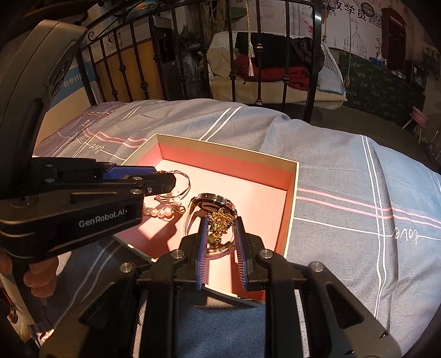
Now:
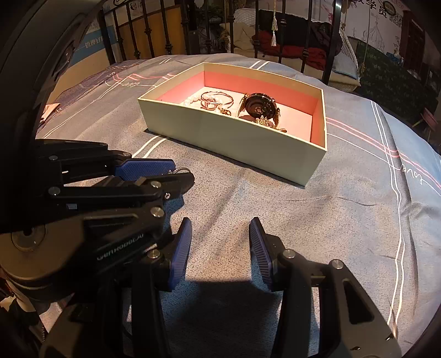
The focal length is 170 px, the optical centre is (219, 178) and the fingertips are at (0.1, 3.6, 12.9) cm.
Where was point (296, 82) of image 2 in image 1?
[265, 156]
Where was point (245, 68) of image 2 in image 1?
[201, 141]
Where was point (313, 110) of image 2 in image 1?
[287, 186]
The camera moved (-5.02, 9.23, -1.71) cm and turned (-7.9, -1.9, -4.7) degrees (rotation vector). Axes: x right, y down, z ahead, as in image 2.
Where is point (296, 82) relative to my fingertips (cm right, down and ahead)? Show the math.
Match in image 1: (265, 156)
Lens distortion: too large to triangulate
Depth ≈ 19.7 cm
Right of the camera ≈ 11.0 cm
Down from the camera ≈ -13.8 cm
From the fingertips = (right, down, depth) - fingertips = (11.0, -13.8, 19.7) - (0.1, 3.6, 12.9) = (10.9, -17.4, 6.8) cm
Between the fingers? no
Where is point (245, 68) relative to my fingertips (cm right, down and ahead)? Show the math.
Match in image 1: (201, 141)
Lens distortion: too large to triangulate
Depth ≈ 21.8 cm
Right of the camera ≈ 3.9 cm
Down from the camera ≈ -16.7 cm
From the fingertips = (right, down, depth) - fingertips = (3.9, -16.7, 21.8) - (0.1, 3.6, 12.9) = (3.8, -20.3, 8.9) cm
Between the fingers? no
